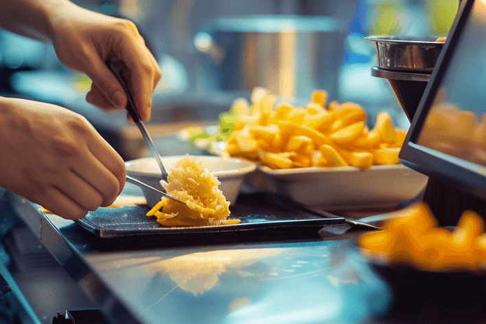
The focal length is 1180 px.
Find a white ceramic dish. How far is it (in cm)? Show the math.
Location: (343, 185)
Endpoints: (249, 181), (422, 187)
Size in the image = sqrt((422 - 249)**2 + (187 - 181)**2) = 173 px
Physical size ~ 20.8 cm
Depth = focal length * physical size / size in the image = 1180 * 20.8 / 173 = 141.9 cm
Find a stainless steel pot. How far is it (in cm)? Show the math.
Location: (273, 53)
Endpoints: (194, 46), (343, 55)
Size in the image = sqrt((343 - 194)**2 + (55 - 46)**2) = 149 px
Physical size ~ 36.6 cm
Depth = focal length * physical size / size in the image = 1180 * 36.6 / 149 = 289.9 cm
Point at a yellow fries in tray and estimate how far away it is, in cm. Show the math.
Location: (313, 135)
Endpoints: (236, 129), (402, 139)
Size in the image = sqrt((402 - 236)**2 + (139 - 129)**2) = 166 px
Physical size ~ 20.9 cm
Depth = focal length * physical size / size in the image = 1180 * 20.9 / 166 = 148.6 cm
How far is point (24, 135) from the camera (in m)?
1.118
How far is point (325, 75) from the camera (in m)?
2.913
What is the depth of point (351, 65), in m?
3.046
